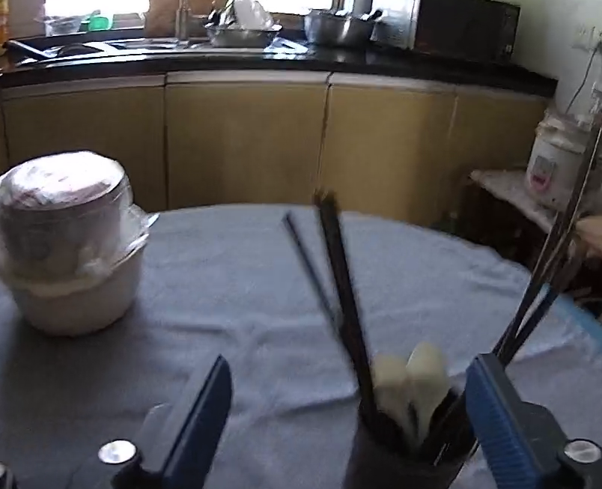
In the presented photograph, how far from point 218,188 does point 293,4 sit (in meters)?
0.901

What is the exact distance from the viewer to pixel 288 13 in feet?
5.295

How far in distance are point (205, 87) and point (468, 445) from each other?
1.035m

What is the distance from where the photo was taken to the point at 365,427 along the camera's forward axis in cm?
26.3

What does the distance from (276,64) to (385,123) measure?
37.2 cm

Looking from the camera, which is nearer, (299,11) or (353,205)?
(353,205)

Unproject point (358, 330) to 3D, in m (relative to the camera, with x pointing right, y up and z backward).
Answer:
(0.033, -0.050, -0.262)

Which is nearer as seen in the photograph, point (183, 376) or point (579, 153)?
point (183, 376)

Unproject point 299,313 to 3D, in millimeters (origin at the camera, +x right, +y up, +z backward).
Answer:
(-3, -77, -513)

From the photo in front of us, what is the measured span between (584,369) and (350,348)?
1.161 ft

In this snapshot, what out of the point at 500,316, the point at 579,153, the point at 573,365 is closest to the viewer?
the point at 573,365

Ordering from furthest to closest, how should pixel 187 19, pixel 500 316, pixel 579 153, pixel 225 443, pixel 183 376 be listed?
1. pixel 187 19
2. pixel 579 153
3. pixel 500 316
4. pixel 183 376
5. pixel 225 443

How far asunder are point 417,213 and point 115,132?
96.5 centimetres

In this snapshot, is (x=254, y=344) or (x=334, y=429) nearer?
(x=334, y=429)

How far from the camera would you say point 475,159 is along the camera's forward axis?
4.709 feet

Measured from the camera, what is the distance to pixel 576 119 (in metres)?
1.106

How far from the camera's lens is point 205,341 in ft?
1.512

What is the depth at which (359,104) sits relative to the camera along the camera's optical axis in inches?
48.57

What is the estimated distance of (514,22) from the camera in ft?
4.657

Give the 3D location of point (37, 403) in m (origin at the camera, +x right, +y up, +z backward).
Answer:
(-0.247, -0.144, -0.358)

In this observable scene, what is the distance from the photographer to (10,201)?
0.367 metres

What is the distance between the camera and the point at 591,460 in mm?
68

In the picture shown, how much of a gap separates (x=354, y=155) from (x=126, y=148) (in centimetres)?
63.3
